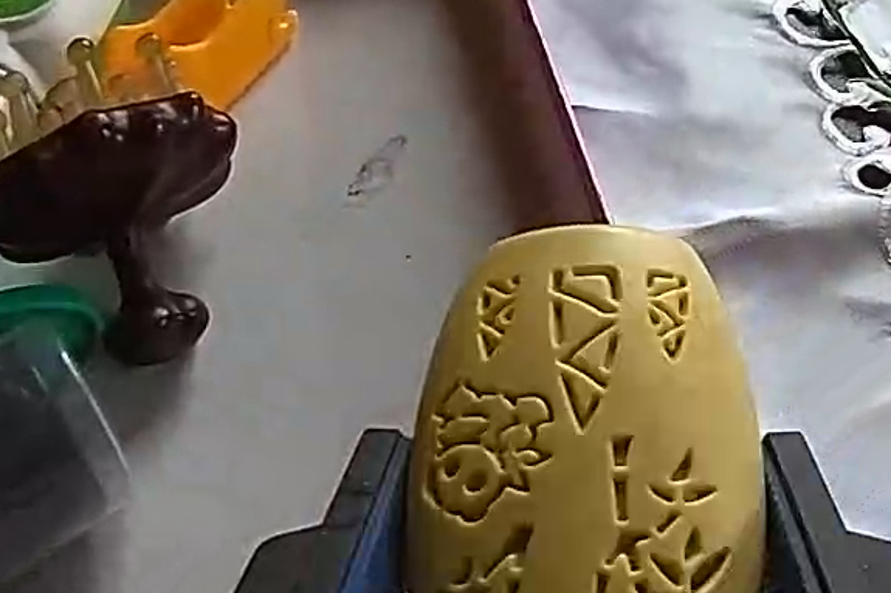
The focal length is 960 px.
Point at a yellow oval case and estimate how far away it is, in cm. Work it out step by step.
Pixel: (581, 494)
Opposite edges: (408, 527), (763, 527)
Size in the image = 763 - 408 = 355 px
Real size ~ 3.9 cm
Depth = focal length * real size / size in the image = 960 * 3.9 / 355 = 10.5 cm
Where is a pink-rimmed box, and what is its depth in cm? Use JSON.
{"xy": [417, 132], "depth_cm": 25.9}
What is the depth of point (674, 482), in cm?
10.0
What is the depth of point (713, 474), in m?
0.10
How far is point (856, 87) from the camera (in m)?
0.30
